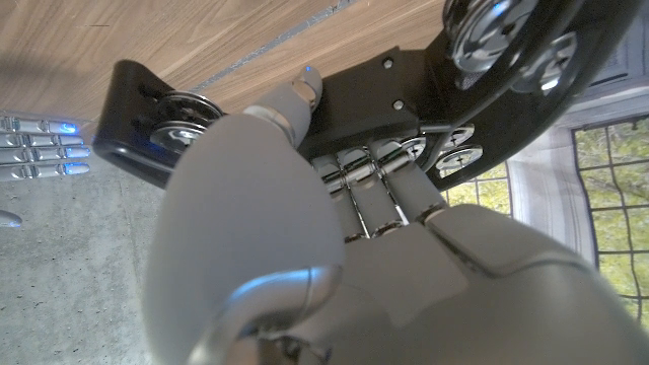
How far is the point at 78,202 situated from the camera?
27.80 inches

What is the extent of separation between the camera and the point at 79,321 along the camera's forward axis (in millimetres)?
672

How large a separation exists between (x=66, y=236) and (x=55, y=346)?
27.4 centimetres

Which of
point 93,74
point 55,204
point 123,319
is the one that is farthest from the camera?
point 123,319

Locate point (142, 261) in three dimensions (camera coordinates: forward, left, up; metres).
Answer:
(0.833, 0.654, -0.247)

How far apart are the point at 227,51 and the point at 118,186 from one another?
27.95 inches

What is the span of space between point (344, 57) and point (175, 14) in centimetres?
32.2

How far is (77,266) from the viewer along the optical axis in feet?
2.247

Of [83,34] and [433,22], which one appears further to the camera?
[433,22]

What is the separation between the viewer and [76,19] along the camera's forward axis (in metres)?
0.291

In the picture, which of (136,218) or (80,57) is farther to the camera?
(136,218)

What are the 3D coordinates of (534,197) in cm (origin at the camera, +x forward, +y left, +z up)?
(44.0, -42.0, -1.6)

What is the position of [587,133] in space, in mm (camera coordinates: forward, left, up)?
(434, -515, 97)

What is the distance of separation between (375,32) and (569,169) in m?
0.446

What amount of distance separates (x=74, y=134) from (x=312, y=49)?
44.4cm

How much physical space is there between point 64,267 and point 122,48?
2.219 feet

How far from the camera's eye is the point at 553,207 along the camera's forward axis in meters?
0.431

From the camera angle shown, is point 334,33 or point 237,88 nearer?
point 334,33

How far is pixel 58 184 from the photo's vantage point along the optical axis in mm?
673

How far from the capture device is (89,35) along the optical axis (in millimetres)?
320

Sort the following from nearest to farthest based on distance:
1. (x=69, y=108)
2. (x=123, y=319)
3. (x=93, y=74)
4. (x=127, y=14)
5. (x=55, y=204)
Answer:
(x=127, y=14) < (x=93, y=74) < (x=69, y=108) < (x=55, y=204) < (x=123, y=319)

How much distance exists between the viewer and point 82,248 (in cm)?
70.0

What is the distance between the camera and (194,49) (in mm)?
386
